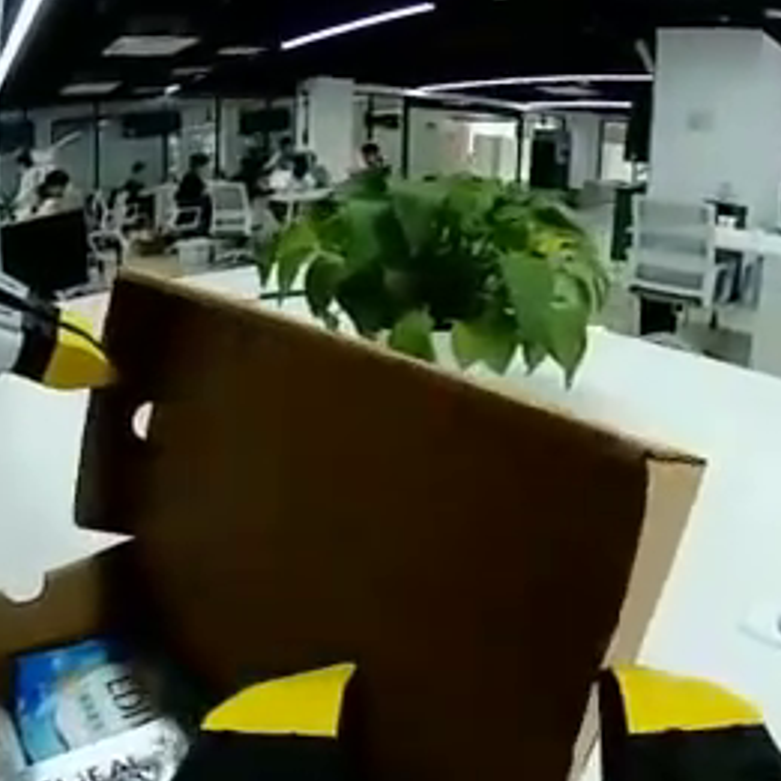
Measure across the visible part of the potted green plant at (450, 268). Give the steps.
Real size: about 34.9 cm
Opposite edges: (283, 231), (598, 301)
Size in the image = sqrt((598 - 283)^2 + (301 - 231)^2) = 323 px
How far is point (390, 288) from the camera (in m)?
0.594
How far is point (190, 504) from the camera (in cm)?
27.6
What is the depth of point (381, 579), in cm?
19.3
